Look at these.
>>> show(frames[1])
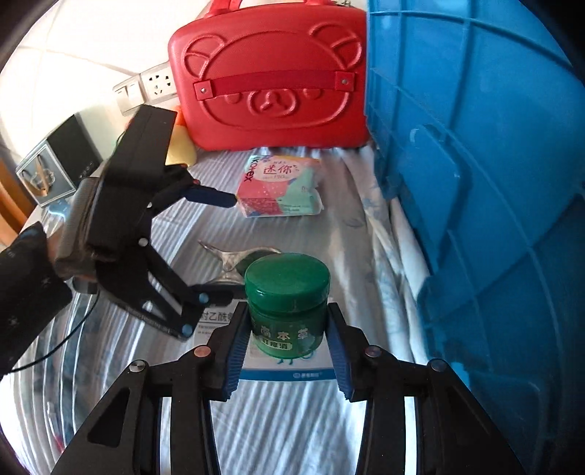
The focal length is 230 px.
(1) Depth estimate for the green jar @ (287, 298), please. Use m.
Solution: 0.092 m
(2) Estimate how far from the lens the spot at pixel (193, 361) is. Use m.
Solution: 0.068 m
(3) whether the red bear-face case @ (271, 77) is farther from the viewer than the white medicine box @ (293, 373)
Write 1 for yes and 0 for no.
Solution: 1
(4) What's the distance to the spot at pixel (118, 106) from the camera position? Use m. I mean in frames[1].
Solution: 0.319 m
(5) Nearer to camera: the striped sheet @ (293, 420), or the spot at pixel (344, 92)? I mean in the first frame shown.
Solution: the striped sheet @ (293, 420)
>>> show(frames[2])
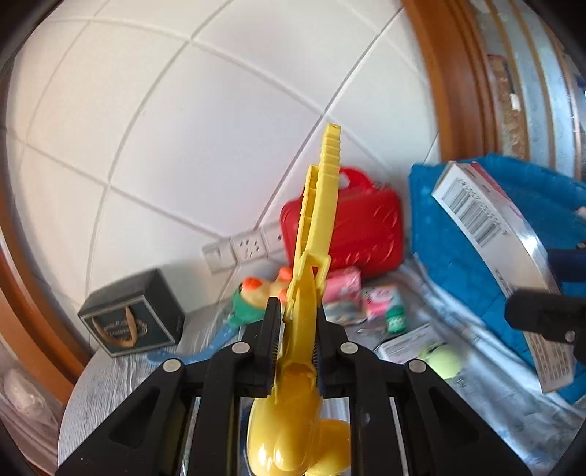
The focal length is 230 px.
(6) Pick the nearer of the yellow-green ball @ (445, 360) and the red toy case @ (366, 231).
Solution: the yellow-green ball
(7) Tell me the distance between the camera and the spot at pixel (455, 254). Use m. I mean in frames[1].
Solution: 0.077 m
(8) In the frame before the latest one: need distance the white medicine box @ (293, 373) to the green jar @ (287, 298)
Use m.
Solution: 0.093 m
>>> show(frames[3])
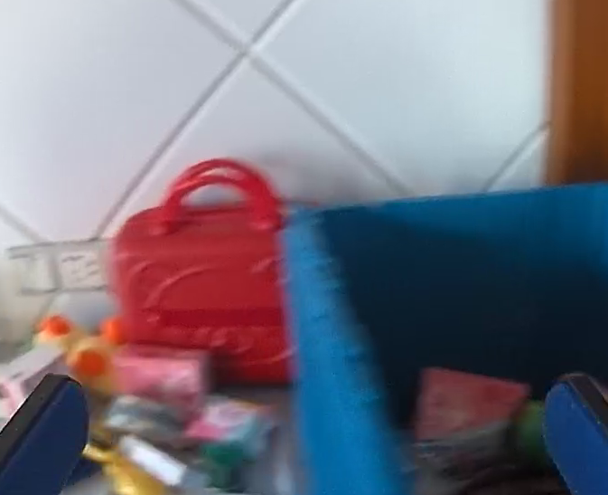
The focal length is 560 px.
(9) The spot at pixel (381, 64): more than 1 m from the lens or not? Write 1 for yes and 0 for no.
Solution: 0
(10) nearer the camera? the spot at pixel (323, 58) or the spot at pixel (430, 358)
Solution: the spot at pixel (430, 358)
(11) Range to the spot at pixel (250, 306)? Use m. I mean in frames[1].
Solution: 0.104 m
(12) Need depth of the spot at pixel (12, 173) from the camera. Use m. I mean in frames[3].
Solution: 0.752 m
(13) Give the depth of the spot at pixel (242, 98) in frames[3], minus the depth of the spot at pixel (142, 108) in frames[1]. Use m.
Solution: 0.656 m
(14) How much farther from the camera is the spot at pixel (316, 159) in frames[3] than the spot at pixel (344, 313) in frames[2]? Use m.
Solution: 0.380 m
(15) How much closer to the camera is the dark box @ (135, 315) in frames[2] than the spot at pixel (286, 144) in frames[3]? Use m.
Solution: 0.361 m
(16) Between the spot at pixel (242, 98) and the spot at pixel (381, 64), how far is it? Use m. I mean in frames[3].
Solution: 0.202 m
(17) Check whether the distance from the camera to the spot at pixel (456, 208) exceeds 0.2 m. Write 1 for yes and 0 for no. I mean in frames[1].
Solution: 0
